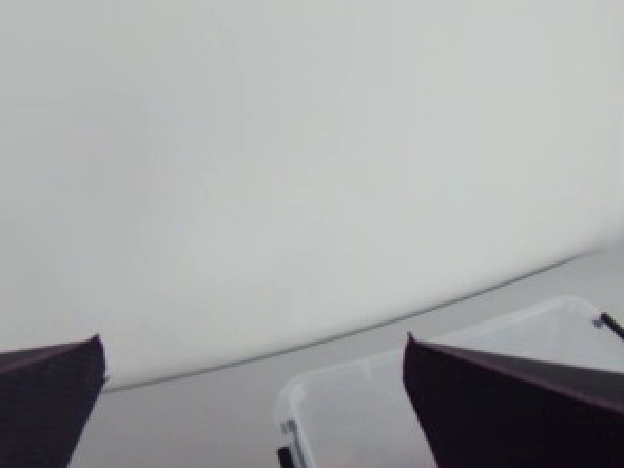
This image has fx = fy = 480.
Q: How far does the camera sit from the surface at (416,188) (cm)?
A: about 59.1 cm
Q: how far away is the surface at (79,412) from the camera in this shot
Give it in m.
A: about 0.091 m
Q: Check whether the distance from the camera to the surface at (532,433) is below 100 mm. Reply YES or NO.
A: YES
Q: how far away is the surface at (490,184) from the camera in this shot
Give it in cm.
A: about 63.4 cm
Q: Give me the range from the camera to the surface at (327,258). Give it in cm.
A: about 58.9 cm
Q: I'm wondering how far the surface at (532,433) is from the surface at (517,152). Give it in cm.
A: about 63.6 cm
